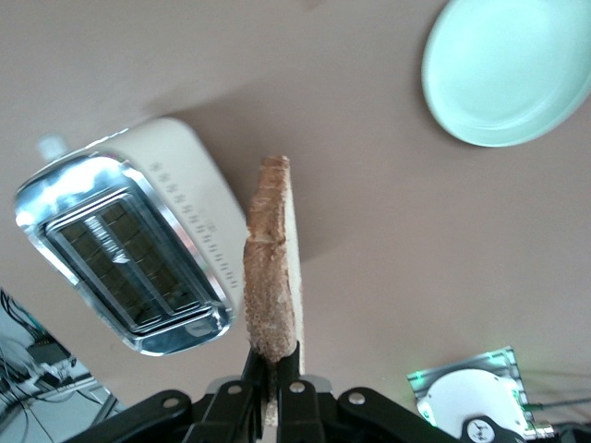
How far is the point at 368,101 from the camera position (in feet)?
1.521

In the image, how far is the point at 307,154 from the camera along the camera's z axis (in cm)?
50.0

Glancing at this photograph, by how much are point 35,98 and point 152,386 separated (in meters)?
0.571

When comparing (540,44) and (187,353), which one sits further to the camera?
(187,353)

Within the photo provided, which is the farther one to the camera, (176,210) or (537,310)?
(537,310)

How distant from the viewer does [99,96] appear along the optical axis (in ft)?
1.559

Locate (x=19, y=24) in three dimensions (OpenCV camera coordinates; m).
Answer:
(-0.344, -0.249, 0.441)

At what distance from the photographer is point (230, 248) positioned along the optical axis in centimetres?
44.3

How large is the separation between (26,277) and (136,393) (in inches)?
12.78

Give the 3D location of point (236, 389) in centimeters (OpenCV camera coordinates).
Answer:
(-2.0, 5.4, 11.6)

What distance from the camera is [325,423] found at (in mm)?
106

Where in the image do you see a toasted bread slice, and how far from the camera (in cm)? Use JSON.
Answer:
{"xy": [272, 263], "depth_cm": 13.5}

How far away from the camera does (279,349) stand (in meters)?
0.135

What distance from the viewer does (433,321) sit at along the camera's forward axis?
62.6 cm

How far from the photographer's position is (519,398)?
695mm

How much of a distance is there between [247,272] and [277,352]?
0.032 meters

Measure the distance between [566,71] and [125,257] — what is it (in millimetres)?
554

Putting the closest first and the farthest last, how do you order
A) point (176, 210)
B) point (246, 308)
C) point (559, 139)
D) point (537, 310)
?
point (246, 308)
point (176, 210)
point (559, 139)
point (537, 310)
